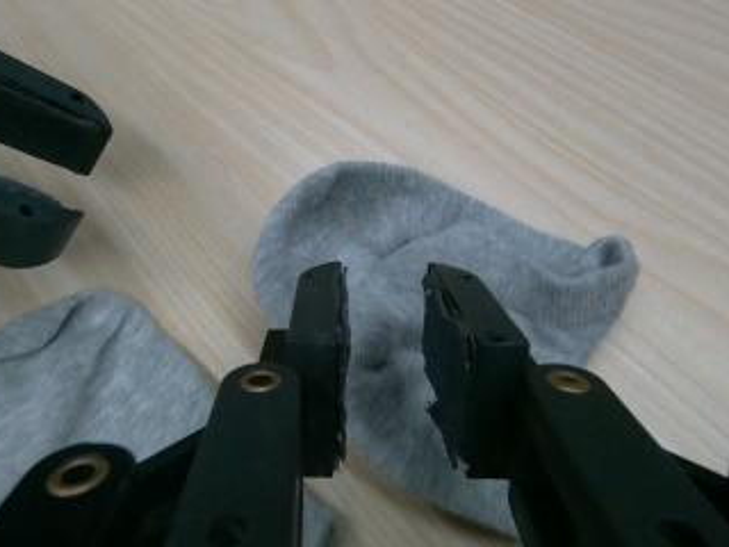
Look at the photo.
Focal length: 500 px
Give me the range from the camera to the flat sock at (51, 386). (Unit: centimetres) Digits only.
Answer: 12.8
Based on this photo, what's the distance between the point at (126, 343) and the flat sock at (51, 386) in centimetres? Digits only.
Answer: 2.2
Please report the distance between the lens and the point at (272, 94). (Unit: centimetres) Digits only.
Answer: 18.6
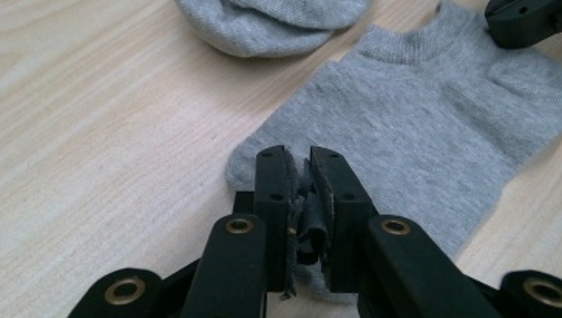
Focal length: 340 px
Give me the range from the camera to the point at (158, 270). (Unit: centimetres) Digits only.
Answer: 10.3
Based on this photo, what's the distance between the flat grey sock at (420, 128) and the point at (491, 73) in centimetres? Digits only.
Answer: 4.5
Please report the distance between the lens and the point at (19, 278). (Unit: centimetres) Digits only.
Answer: 9.8
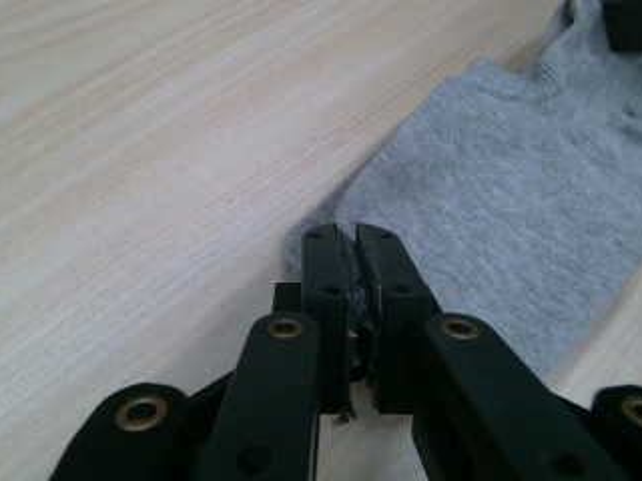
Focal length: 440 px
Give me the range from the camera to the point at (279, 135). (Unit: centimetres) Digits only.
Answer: 15.5
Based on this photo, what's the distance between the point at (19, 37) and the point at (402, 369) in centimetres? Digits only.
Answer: 18.4
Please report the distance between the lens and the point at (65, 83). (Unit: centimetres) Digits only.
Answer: 15.4
